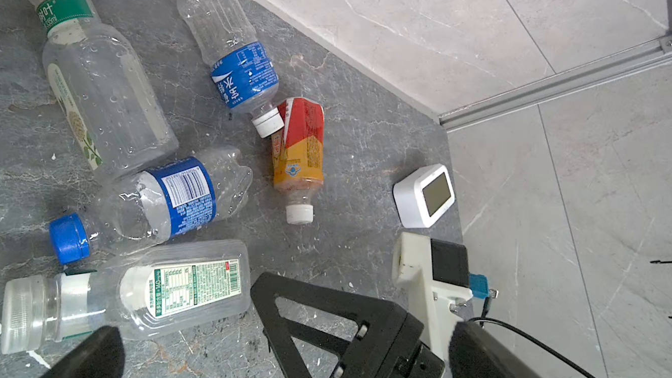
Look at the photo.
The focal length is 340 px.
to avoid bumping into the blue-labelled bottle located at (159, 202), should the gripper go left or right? right
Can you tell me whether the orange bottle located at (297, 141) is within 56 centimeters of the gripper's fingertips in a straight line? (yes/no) yes
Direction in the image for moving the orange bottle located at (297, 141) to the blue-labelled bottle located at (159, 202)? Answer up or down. down
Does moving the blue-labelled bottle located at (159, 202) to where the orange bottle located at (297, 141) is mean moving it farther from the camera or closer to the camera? farther
